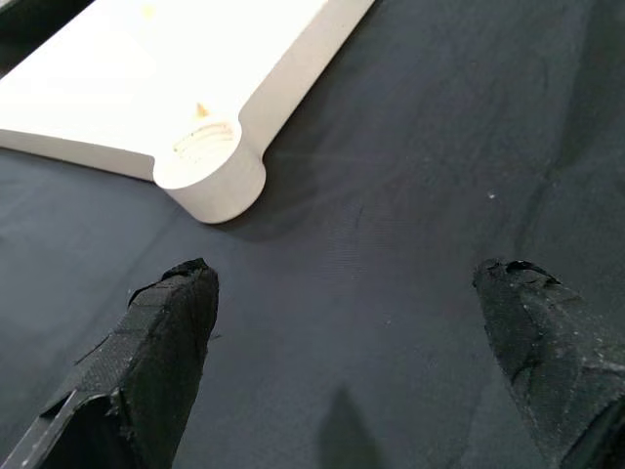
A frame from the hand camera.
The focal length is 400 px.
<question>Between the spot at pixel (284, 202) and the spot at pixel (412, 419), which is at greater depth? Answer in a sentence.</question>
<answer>The more distant is the spot at pixel (284, 202).</answer>
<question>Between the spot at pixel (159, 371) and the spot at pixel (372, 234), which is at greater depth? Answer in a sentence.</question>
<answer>The more distant is the spot at pixel (372, 234).</answer>
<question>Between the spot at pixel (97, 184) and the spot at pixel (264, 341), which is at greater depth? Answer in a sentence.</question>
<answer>The more distant is the spot at pixel (97, 184).</answer>
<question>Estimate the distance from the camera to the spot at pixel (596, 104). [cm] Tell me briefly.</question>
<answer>Looks like 18.9 cm.</answer>
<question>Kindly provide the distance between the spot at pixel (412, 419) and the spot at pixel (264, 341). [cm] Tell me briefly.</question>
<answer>~7.3 cm</answer>
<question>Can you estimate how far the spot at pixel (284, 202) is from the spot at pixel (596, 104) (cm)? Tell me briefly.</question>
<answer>Around 16.3 cm, point to point.</answer>
